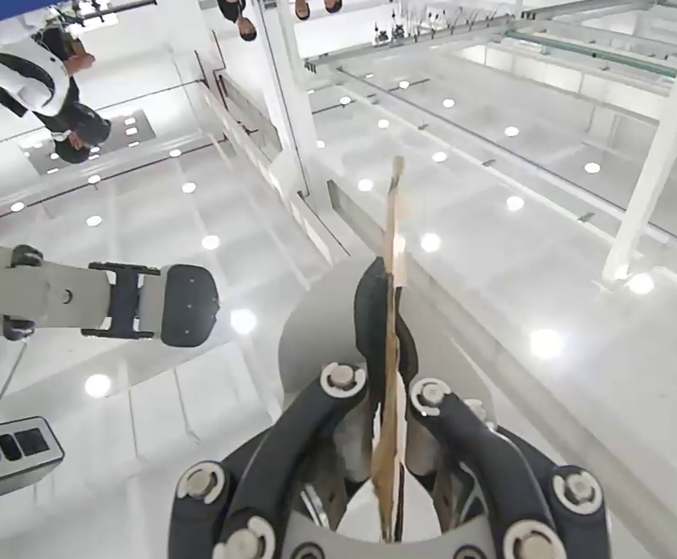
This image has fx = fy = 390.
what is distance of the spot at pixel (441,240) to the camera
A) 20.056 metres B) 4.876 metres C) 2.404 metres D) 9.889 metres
B) 4.876 metres

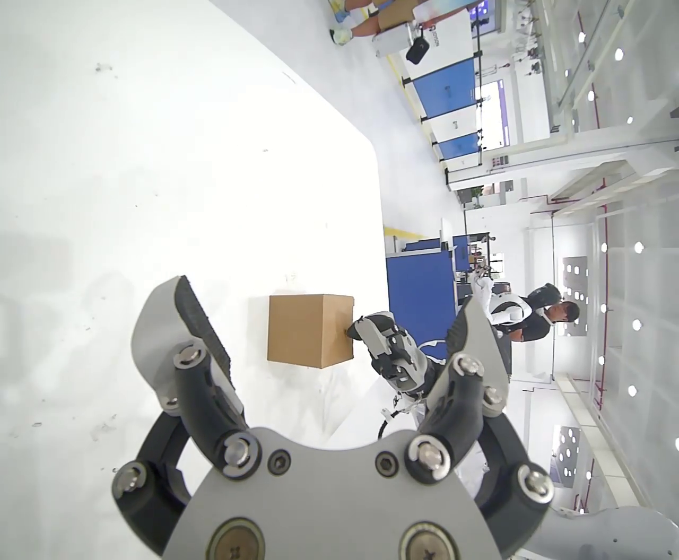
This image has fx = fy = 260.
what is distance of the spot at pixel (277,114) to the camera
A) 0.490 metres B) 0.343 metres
B) 0.343 metres

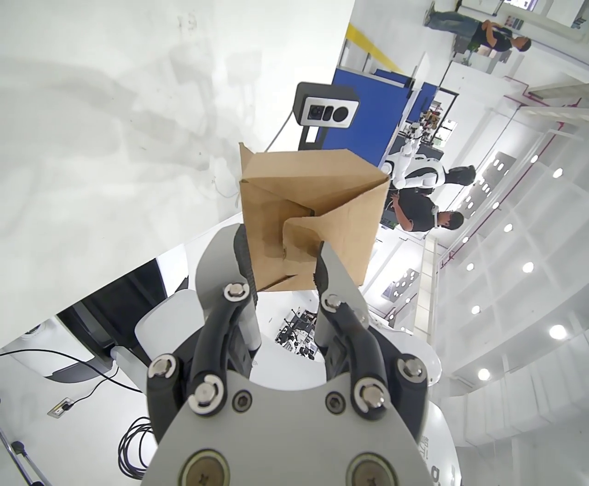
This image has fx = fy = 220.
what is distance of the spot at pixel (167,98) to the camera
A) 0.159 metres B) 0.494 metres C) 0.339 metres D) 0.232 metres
D) 0.232 metres

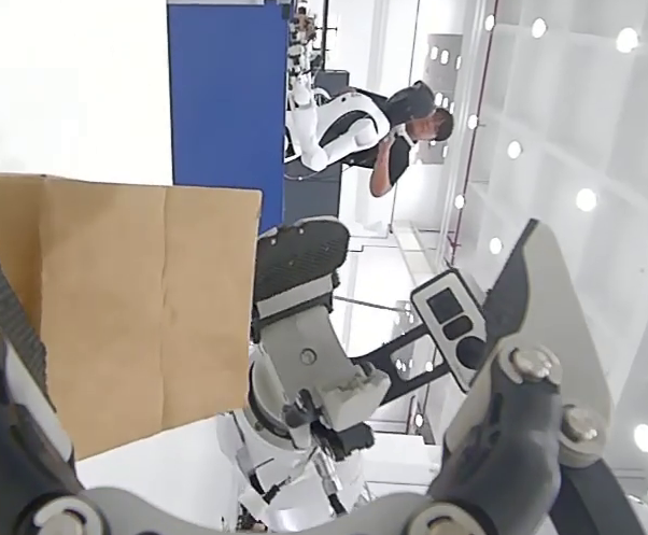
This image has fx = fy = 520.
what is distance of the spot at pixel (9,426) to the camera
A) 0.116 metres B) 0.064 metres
B) 0.064 metres

